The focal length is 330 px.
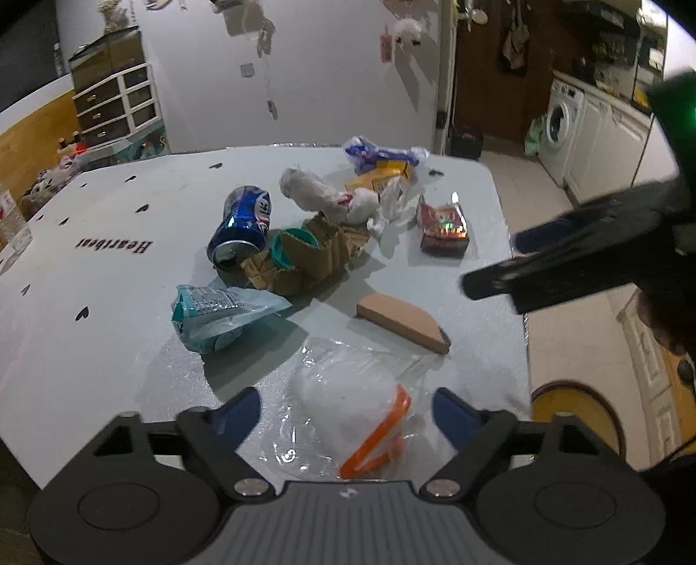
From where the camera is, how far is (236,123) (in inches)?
42.31

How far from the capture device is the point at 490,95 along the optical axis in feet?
7.364

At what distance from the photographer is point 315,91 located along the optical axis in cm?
92.8

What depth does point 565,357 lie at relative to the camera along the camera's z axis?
109.8cm

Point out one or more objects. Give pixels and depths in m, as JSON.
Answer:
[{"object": "torn brown cardboard sleeve", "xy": [305, 261], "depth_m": 0.305}, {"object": "yellow-rimmed container", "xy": [586, 404], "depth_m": 0.496}, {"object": "blue drink can", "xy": [242, 228], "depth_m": 0.318}, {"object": "red foil wrapper", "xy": [444, 228], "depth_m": 0.356}, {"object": "crumpled teal packet", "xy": [213, 317], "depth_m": 0.249}, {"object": "orange strip", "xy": [378, 437], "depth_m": 0.189}]

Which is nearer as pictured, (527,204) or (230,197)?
(230,197)

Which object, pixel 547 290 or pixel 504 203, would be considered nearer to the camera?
pixel 547 290

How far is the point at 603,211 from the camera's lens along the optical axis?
0.155 metres

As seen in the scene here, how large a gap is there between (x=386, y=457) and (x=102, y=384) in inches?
11.36

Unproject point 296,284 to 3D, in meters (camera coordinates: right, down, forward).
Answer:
(-0.050, -0.032, 0.317)

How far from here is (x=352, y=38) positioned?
74.9 cm

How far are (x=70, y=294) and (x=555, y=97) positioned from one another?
3.105 metres

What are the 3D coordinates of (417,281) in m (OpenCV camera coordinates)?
(0.074, -0.037, 0.334)

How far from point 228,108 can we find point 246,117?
94 millimetres

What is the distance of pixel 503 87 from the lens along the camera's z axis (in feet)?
7.009

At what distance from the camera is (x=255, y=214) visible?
0.337 meters

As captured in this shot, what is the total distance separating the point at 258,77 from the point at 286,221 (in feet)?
3.018

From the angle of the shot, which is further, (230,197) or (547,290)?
(230,197)
